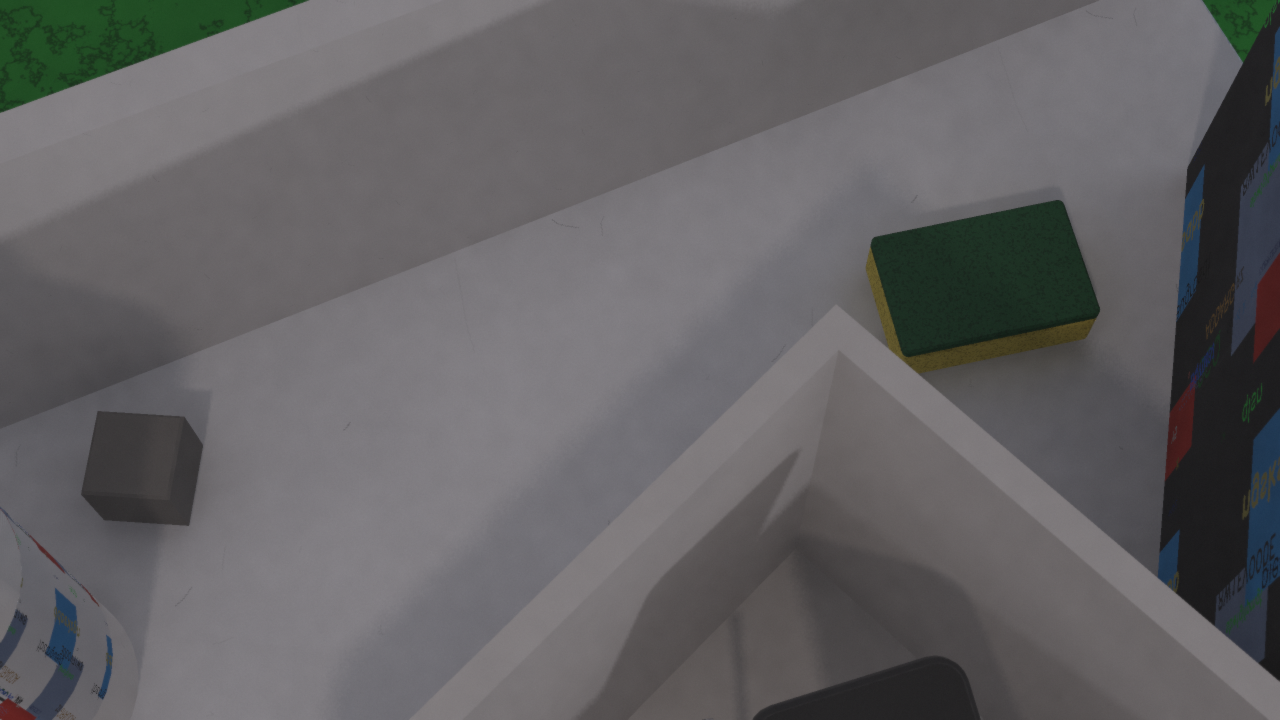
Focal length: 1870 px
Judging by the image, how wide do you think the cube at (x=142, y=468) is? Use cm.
4.7 centimeters.
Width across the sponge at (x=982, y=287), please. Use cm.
6.3 centimeters.
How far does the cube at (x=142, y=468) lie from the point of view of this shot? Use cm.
78.4 centimeters.
